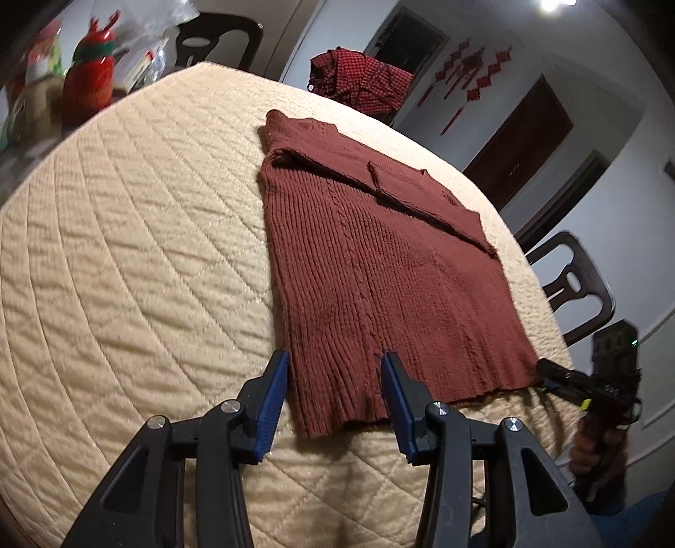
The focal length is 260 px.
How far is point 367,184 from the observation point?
0.866 ft

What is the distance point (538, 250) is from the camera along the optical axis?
2.556ft

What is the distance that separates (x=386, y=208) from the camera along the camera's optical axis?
0.869 feet

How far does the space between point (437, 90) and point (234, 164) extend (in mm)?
3928

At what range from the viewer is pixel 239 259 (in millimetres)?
154

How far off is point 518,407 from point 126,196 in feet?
1.275

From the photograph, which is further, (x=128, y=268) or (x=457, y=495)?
(x=128, y=268)

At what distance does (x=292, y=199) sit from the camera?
0.201m

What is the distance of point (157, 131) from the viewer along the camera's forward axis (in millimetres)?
195

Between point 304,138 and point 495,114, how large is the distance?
9.530 feet

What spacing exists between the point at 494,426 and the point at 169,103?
45.9cm

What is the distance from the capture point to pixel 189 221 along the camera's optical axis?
0.500ft

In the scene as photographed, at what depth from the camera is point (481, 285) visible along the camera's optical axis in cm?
26.9

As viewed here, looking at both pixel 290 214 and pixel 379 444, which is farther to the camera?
pixel 290 214

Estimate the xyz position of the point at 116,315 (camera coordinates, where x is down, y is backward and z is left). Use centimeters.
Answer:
(1.3, -9.8, 11.1)

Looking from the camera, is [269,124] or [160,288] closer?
[160,288]

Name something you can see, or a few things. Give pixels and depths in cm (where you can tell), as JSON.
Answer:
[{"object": "cream quilted table cover", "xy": [126, 252], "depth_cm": 11.8}, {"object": "reddish-brown ribbed knit sweater", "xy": [379, 261], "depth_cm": 20.0}, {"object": "red container", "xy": [90, 80]}, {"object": "red checked garment", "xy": [362, 80], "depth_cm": 91.7}]

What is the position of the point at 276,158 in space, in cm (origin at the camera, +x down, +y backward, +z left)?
(-12.5, -22.2, 5.4)
